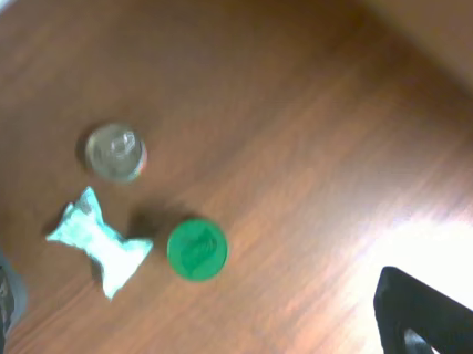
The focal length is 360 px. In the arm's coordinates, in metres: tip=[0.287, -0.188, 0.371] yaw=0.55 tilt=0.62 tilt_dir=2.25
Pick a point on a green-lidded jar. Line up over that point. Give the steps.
Green-lidded jar: at (196, 248)
Spot straight below the gripper: (220, 237)
Offset right in the picture: about -0.026 m
Offset up in the picture: about -0.011 m
Picture right, in the arm's axes = (cos(yaw), sin(yaw)) = (cos(0.55), sin(0.55)) = (0.853, 0.523)
Picture up, in the arm's axes = (-sin(yaw), cos(yaw)) = (-0.523, 0.853)
Move = offset right * picture right + offset up * picture up = -0.026 * (0.853, 0.523) + (-0.011) * (-0.523, 0.853) = (-0.016, -0.023) m
New position = tip + move = (0.287, -0.188) + (-0.016, -0.023) = (0.271, -0.211) m
Distance to move = sqrt((-0.016)^2 + (-0.023)^2) = 0.028 m
Lined up before the move (within 0.02 m)? 0.028 >= 0.02, so no
